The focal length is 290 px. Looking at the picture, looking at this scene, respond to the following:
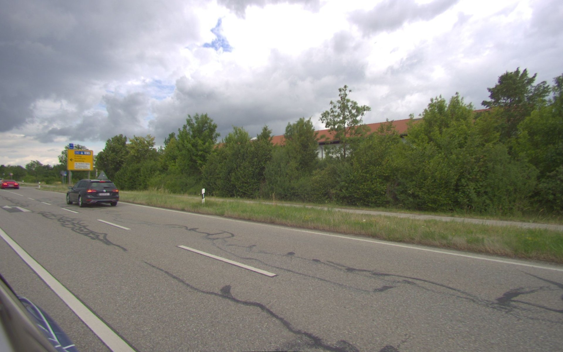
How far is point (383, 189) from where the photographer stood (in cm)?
1564

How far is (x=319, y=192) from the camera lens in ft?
59.3

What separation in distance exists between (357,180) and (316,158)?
707 centimetres

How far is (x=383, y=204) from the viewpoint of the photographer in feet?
50.7

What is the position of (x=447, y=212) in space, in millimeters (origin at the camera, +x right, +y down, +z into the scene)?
(7679, 1642, 13226)

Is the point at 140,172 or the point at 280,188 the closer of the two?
the point at 280,188

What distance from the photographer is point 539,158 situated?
13131 millimetres

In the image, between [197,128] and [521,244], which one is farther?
[197,128]

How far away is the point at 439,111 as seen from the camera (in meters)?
17.7

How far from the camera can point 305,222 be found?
9250mm

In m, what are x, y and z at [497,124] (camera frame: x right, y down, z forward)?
(10.94, -2.45, 14.53)

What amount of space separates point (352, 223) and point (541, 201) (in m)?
10.8

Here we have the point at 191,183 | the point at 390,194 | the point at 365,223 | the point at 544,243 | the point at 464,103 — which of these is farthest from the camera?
the point at 191,183

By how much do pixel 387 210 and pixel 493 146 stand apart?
526 centimetres

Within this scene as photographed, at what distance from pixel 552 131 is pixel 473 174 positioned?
10.5ft

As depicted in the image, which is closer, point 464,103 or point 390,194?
point 390,194

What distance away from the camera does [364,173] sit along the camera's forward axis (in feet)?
52.0

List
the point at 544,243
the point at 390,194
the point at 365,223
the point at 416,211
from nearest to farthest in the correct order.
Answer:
1. the point at 544,243
2. the point at 365,223
3. the point at 416,211
4. the point at 390,194

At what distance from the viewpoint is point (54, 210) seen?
14.8 metres

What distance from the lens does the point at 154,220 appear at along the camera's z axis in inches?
442

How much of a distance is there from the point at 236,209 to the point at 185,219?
7.28ft

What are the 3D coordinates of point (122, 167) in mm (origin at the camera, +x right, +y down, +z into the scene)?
(-21364, -945, 40419)

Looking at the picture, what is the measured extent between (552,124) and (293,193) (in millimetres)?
13050
